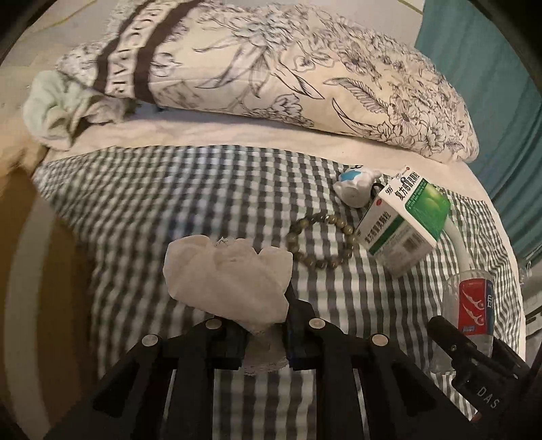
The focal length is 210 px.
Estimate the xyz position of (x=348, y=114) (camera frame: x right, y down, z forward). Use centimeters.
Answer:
(14.0, -19.3, 28.5)

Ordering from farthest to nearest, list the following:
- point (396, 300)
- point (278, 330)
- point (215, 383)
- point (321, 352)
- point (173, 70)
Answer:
point (173, 70)
point (396, 300)
point (215, 383)
point (278, 330)
point (321, 352)

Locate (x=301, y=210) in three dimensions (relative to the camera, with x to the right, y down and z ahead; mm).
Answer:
(45, -25, 242)

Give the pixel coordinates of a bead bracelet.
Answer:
[322,239]

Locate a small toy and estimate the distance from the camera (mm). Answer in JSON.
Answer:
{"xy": [354, 188], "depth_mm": 235}

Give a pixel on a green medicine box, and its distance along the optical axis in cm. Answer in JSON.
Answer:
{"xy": [403, 223], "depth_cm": 16.2}

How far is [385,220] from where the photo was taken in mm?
180

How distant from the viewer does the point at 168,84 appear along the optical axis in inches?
9.17

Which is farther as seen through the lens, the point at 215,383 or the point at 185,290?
the point at 215,383

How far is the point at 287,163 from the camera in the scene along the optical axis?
11.08 inches

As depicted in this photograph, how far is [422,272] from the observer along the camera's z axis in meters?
0.21

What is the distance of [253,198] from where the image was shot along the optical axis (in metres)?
0.24

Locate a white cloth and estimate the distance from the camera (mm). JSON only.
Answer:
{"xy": [227, 281], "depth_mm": 81}

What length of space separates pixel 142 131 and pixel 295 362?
17.24 inches

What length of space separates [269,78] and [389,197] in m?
0.23

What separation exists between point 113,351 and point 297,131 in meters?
0.41

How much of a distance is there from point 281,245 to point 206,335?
0.15m

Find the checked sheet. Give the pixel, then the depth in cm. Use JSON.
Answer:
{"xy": [169, 190], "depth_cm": 23.9}

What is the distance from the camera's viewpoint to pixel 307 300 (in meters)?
0.19

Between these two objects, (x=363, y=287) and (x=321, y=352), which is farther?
(x=363, y=287)

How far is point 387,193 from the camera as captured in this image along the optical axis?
6.76 inches

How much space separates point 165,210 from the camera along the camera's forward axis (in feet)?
0.72
